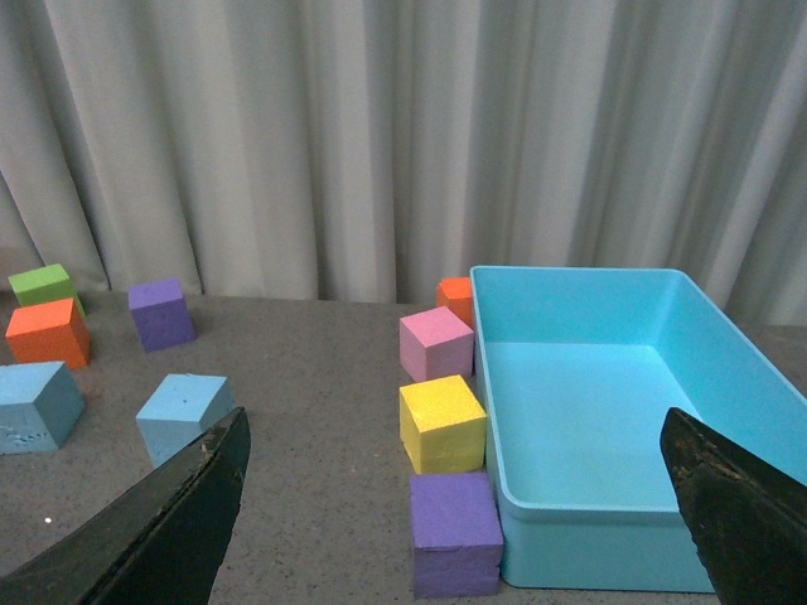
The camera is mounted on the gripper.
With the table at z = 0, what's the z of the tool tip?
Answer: The drop is 282 mm.
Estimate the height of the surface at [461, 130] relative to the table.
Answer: It's 229 mm up.
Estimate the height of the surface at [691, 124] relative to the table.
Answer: Its height is 243 mm.
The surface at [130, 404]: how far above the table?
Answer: Its height is 0 mm.
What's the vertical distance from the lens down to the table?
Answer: It's 353 mm up.
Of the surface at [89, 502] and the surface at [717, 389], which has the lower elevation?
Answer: The surface at [89, 502] is lower.
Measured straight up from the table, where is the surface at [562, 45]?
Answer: Its height is 321 mm.
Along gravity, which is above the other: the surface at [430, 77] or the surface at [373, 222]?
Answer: It's the surface at [430, 77].
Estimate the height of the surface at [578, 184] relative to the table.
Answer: It's 171 mm up.
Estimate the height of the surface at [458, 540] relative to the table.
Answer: It's 59 mm up.
